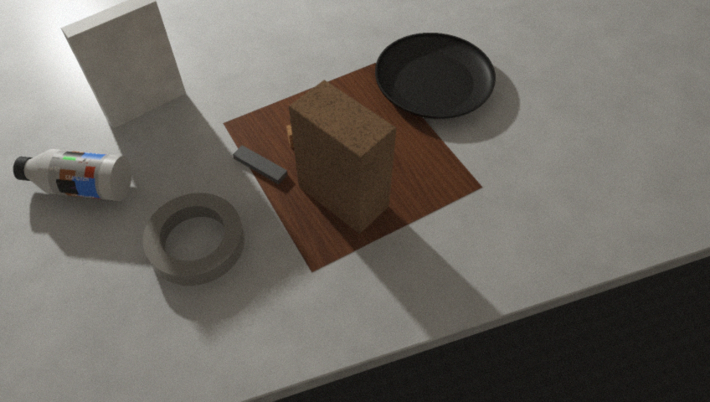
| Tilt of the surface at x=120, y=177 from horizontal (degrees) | 90 deg |
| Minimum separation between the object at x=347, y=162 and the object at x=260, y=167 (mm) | 24 millimeters |
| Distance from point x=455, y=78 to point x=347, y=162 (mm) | 325 millimeters |
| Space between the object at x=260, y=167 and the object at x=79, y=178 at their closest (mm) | 129 millimeters |
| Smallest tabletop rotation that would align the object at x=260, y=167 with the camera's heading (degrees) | 56 deg |
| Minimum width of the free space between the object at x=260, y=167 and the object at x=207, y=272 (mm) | 67 millimeters |
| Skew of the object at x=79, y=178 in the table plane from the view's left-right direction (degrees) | 7 deg |
